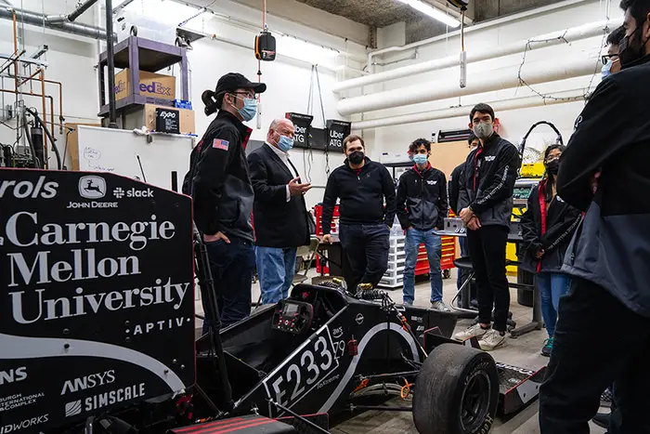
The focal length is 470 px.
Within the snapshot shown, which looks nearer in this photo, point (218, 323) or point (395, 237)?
point (218, 323)

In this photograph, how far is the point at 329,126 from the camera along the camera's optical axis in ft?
32.6

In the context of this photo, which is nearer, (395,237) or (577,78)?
(395,237)

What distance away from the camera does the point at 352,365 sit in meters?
2.18

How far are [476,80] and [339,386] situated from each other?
6950 mm

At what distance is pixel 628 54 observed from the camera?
4.74 ft

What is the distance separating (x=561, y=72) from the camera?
7.02 meters

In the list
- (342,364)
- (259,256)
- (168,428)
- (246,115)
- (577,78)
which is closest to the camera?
(168,428)

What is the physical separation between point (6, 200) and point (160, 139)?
4.11 metres

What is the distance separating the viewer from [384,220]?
4.32 meters

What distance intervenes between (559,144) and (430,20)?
7.05 m

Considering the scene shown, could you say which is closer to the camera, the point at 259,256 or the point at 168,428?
the point at 168,428

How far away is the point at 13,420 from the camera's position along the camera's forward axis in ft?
3.45

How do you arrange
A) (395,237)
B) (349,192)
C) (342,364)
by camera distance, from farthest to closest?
(395,237) > (349,192) > (342,364)

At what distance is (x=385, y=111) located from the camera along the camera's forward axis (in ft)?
34.4

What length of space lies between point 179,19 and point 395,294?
5.60 m

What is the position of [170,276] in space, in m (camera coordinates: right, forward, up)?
(-0.43, 1.30, -0.16)

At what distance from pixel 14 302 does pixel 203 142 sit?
1.49 m

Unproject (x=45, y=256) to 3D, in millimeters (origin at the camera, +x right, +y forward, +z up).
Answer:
(-642, 1086, -89)

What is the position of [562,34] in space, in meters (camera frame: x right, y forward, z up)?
(3.53, 7.04, 2.71)

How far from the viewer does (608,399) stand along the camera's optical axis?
8.52 ft

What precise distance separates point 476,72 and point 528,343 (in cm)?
573

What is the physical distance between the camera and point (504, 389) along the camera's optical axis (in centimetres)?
240
